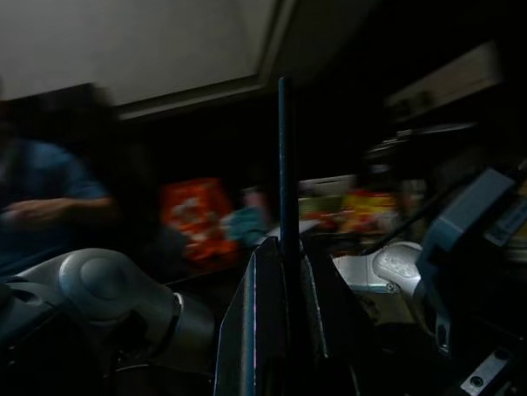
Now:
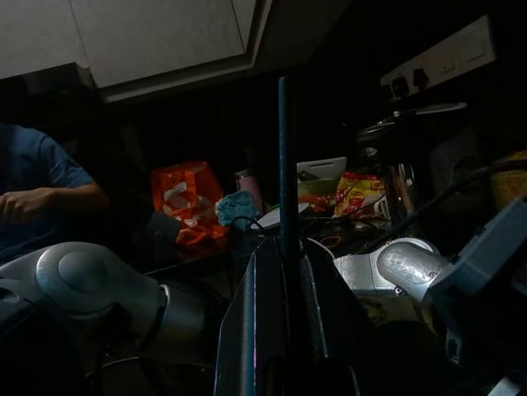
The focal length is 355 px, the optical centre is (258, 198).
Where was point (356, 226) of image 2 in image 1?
[363, 241]
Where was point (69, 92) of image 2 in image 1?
[87, 109]
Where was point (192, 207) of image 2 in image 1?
[201, 222]
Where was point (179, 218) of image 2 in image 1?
[188, 233]
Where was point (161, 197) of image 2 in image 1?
[171, 212]
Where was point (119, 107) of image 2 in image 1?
[133, 125]
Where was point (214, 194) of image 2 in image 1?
[223, 210]
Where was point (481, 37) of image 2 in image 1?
[482, 62]
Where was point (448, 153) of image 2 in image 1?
[453, 170]
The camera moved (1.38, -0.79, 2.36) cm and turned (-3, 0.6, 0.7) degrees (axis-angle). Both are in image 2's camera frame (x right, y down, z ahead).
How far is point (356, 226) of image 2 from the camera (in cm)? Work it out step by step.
In image 1: (363, 241)
Lens distortion: small
With the camera's turn undone = (363, 241) rotated by (3, -0.6, -0.7) degrees = (359, 221)
Disparity in y = 221 - 226 = -5 px, too small to triangulate
Depth by eye ≈ 76.7 cm
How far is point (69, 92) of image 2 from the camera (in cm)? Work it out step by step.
In image 1: (87, 109)
Lens distortion: small
With the camera's turn undone = (87, 109) rotated by (3, -0.6, -0.7) degrees = (79, 91)
Disparity in x = 79 - 69 = 10 px
Pixels from centre = 79 - 258 = -179 px
Depth = (focal length * move right - pixels from centre * move ahead) / disparity = (355 * 1.38 - (-179) * 2.36) / 10 = (489.9 - (-422.44)) / 10 = 912.34 / 10 = 91.2 cm
